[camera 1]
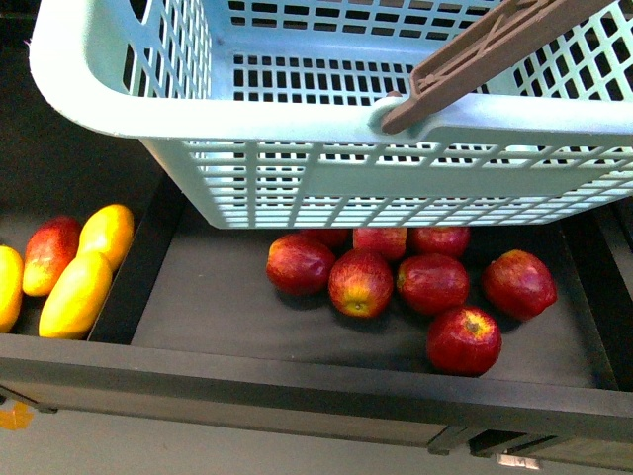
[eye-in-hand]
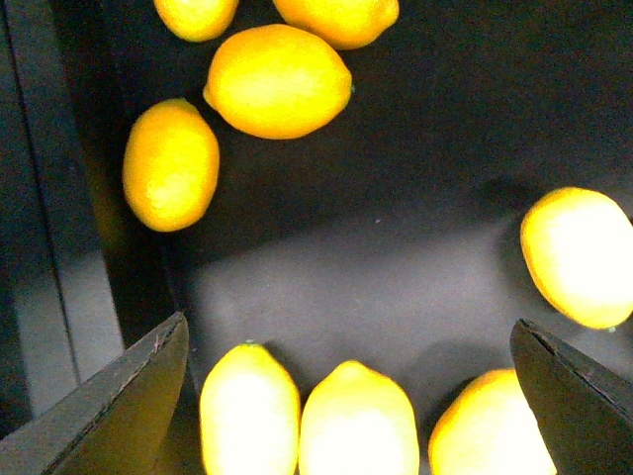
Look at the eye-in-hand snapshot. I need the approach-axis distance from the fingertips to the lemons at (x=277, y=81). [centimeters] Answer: Around 16.2 centimetres.
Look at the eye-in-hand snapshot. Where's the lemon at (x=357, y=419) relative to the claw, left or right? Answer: Right.
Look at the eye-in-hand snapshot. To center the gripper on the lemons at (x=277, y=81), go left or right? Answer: Left.
